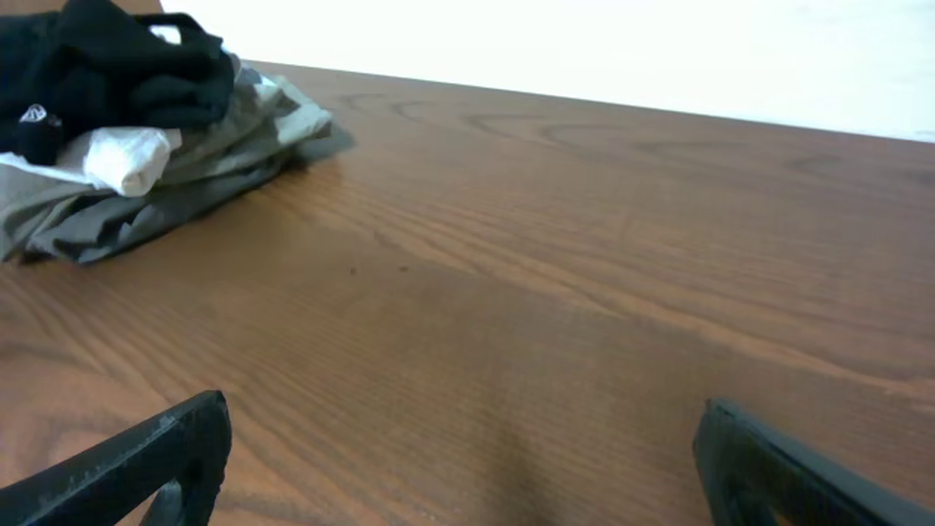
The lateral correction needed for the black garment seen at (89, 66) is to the left.
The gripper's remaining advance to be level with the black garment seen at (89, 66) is 31 centimeters.
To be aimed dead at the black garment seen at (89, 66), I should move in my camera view up.
